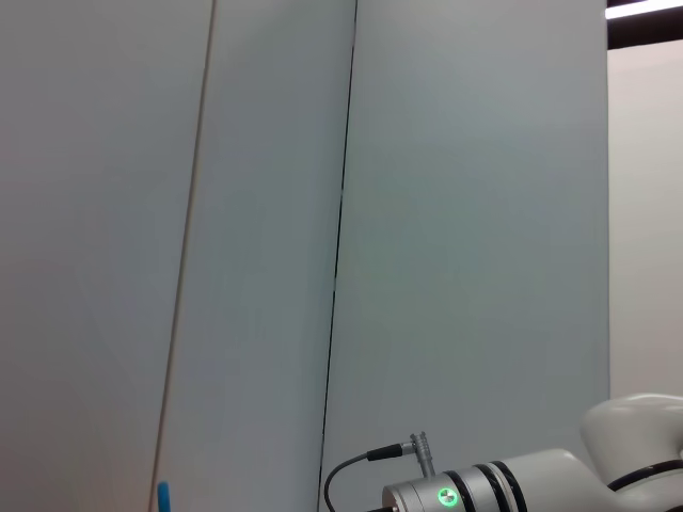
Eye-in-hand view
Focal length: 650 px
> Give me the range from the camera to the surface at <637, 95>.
270.1cm
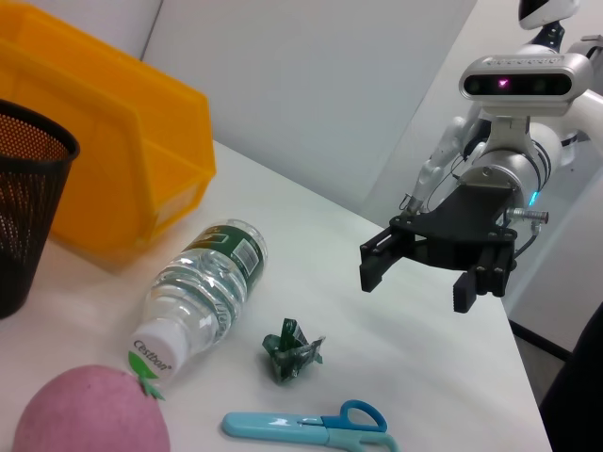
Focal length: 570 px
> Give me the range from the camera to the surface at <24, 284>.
33.9cm
